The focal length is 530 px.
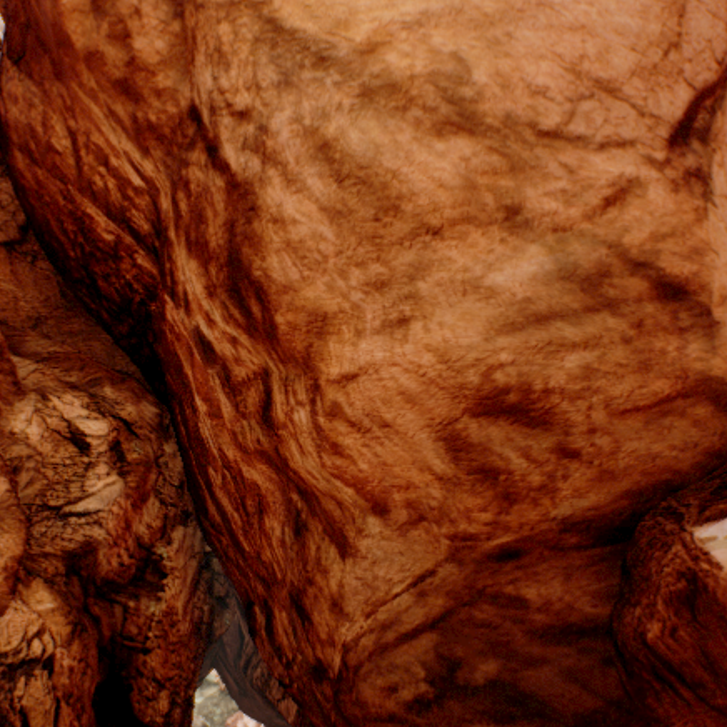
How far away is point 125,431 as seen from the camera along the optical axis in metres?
13.0

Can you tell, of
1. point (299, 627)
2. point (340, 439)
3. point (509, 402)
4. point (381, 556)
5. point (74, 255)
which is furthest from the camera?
point (74, 255)

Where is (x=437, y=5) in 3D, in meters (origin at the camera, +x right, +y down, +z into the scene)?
(0.94, -4.58, 7.45)

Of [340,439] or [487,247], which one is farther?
[340,439]

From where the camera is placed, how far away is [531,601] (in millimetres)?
8539

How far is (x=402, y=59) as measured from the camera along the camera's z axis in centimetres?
729

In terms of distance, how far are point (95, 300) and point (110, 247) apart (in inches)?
117

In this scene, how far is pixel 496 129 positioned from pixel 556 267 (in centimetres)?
203

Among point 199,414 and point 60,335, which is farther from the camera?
point 60,335

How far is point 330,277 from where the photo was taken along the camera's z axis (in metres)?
7.99

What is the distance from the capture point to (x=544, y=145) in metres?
7.74

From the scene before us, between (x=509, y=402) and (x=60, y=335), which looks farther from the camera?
(x=60, y=335)

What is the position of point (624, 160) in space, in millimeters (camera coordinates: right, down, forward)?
(3639, -2792, 7969)

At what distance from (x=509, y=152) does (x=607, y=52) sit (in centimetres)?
219

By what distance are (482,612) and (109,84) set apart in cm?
1164

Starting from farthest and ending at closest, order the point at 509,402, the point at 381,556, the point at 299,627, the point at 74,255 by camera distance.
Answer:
the point at 74,255 > the point at 299,627 > the point at 381,556 > the point at 509,402

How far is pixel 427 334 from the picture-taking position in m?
7.66

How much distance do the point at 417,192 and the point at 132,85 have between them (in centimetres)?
615

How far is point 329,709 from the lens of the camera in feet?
34.4

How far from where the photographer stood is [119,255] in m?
13.7

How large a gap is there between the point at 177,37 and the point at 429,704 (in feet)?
39.5

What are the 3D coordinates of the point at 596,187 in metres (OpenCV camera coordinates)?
(3.20, -2.39, 7.81)

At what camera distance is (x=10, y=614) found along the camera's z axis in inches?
337
